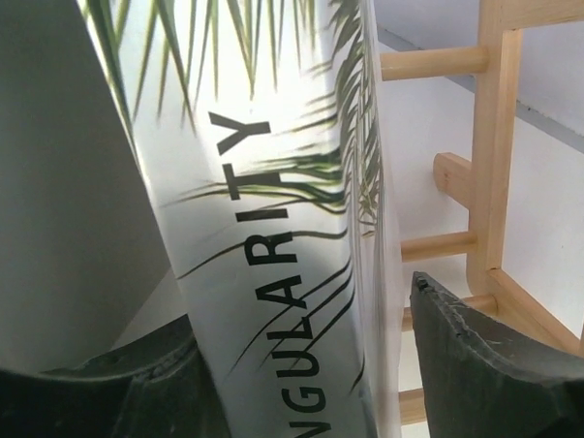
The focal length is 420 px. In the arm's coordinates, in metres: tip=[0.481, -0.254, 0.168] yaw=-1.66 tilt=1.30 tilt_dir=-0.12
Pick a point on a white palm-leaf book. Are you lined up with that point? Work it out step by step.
White palm-leaf book: pixel (244, 76)
Spot straight below the gripper: (334, 282)
Error right in the image ≈ -0.021 m
Error up in the image ≈ 0.004 m
Image right, in the arm's axes = (cos(yaw), sin(yaw)) = (cos(-1.66), sin(-1.66)) = (-0.089, -0.996)
Image up, in the arm's axes = (-sin(yaw), cos(yaw)) = (0.996, -0.089)
Move = error right · image right + error up · image up = -0.021 · (-0.089, -0.996) + 0.004 · (0.996, -0.089) = (0.006, 0.021) m
Target = tip + move = (0.481, -0.254) + (0.006, 0.021) = (0.487, -0.233) m
Length of the move = √(0.006² + 0.021²) = 0.022 m
Lined up (within 0.02 m)? 0.022 ≥ 0.02, so no
